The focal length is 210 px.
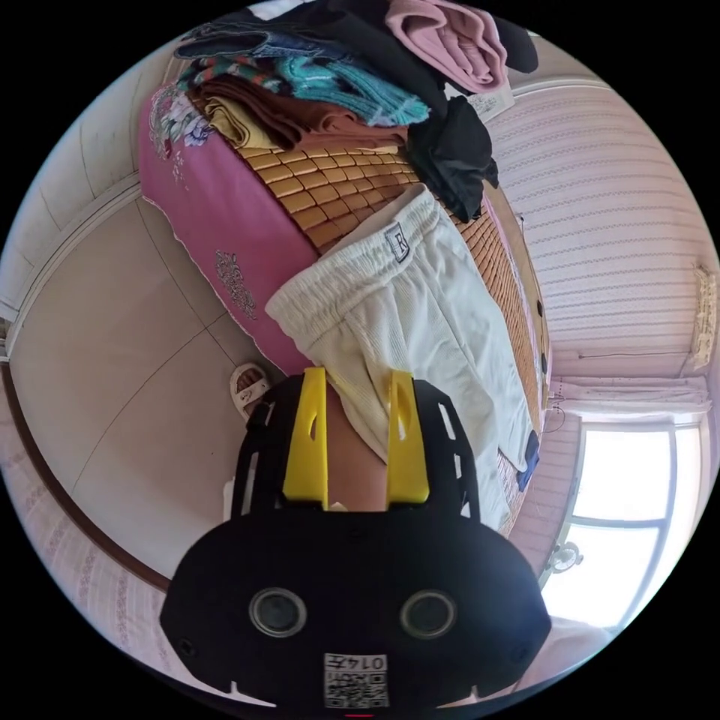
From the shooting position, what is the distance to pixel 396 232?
0.579 feet

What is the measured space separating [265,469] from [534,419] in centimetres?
118.4

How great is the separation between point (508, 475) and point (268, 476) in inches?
29.85

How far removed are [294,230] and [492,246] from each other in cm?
58.0

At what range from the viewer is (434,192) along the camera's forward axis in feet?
0.951

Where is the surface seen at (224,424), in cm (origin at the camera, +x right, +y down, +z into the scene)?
(-34.6, 14.5, 45.1)

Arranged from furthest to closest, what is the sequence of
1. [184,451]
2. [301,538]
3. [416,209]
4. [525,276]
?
[525,276]
[184,451]
[416,209]
[301,538]

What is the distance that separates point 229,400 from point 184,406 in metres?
0.117

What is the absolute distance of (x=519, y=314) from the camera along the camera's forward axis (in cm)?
60.8

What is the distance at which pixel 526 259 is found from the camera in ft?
3.109

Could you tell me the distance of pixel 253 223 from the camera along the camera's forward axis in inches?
5.61

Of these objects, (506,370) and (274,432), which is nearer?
(274,432)

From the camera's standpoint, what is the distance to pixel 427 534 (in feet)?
0.145

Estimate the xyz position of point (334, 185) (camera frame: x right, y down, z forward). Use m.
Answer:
(-0.029, -0.190, 0.171)

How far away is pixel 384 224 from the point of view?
18.0 centimetres

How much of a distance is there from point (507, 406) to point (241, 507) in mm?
567

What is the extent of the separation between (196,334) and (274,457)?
20.51 inches

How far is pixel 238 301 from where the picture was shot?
254 mm

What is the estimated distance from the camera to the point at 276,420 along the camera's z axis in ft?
0.270

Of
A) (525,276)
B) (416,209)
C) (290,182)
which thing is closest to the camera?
(290,182)

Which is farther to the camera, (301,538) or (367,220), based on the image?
(367,220)

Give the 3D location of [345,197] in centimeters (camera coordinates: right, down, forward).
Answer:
(-1.8, -17.7, 17.9)

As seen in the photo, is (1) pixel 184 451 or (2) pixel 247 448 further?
(1) pixel 184 451
